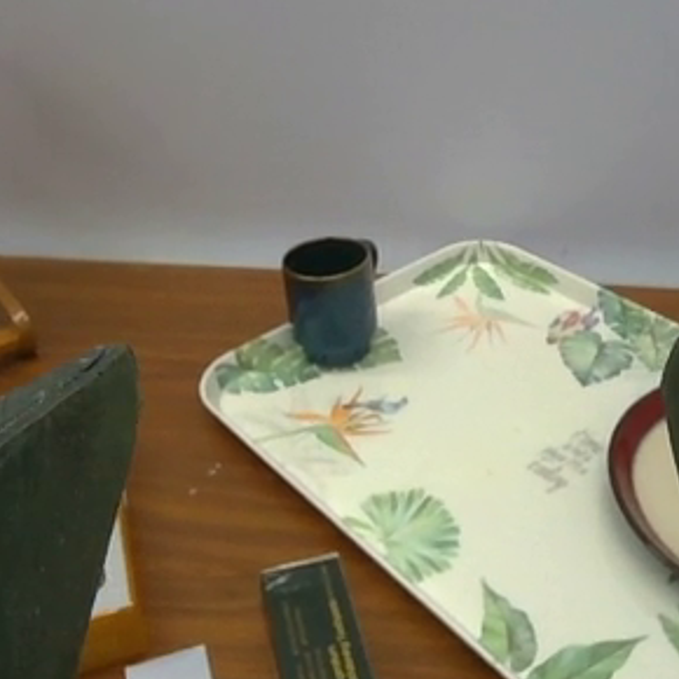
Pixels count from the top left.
* **required jaw opening for the dark cup:** 2.4 inches
* **the dark cup camera depth:** 26.8 inches
* **object length the dark cup:** 3.7 inches
